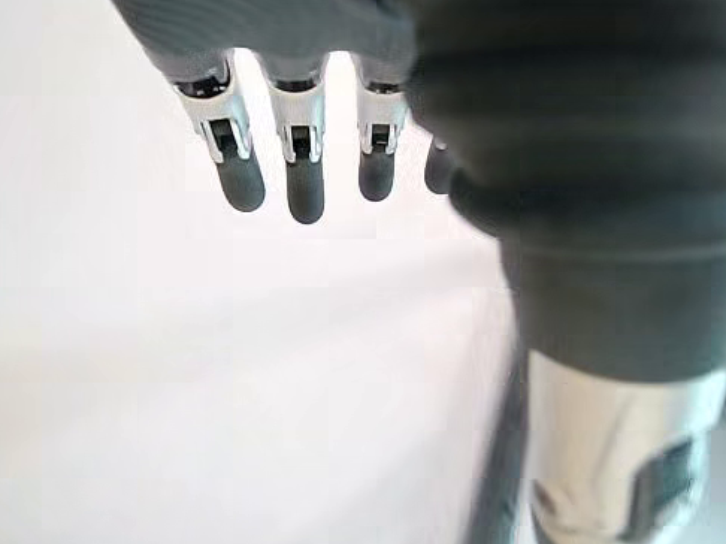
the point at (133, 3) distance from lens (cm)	7.0
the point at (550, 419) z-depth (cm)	6.9
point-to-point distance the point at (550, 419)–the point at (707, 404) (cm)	2.0
